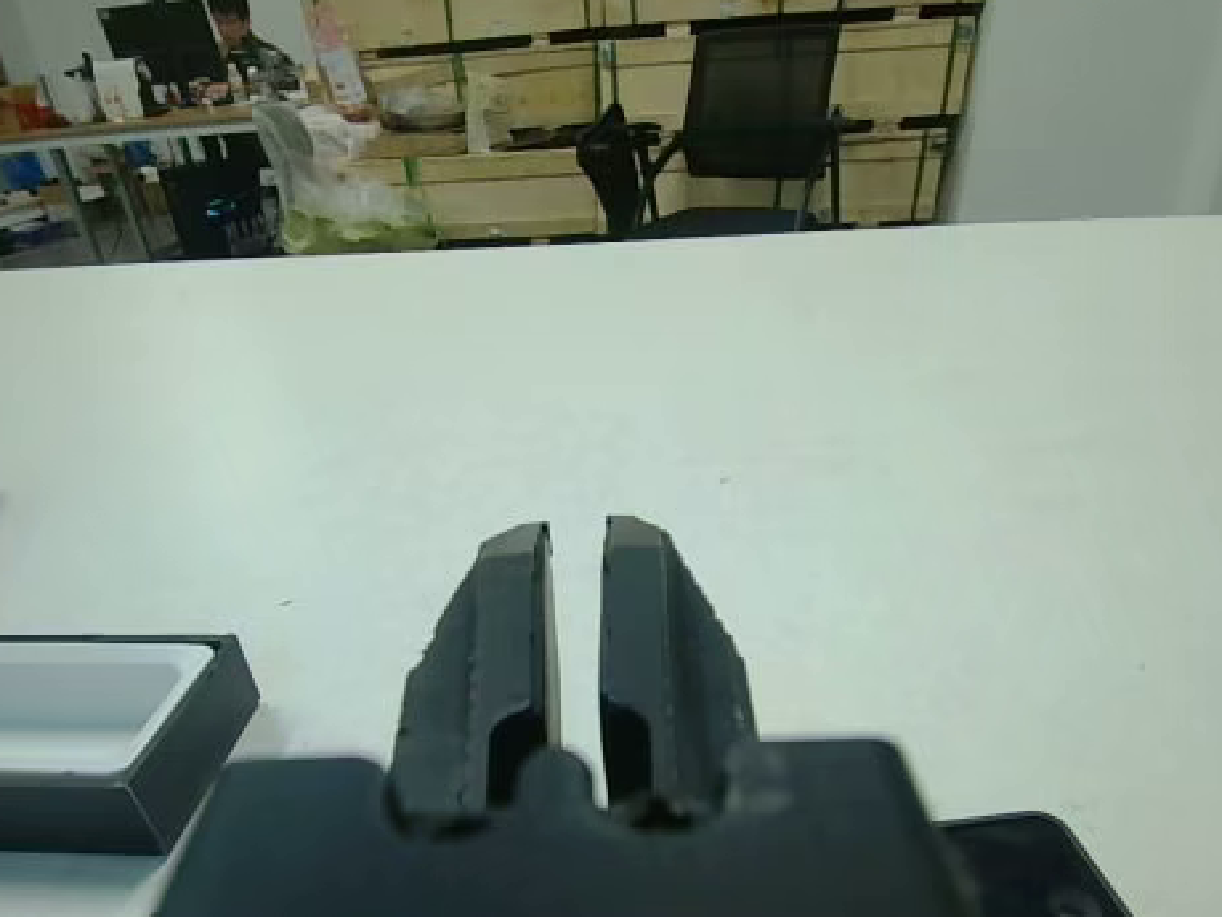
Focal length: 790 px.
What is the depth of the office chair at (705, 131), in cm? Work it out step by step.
True span ~ 65.9 cm
Opposite edges: (585, 137), (839, 126)
Span in pixels = sqrt((839 - 585)**2 + (137 - 126)**2) = 254 px
Distance from the camera = focal length * true span / span in pixels = 790 * 65.9 / 254 = 205.0 cm
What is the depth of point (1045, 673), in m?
0.19
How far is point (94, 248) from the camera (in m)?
3.57
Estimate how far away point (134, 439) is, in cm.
35.8
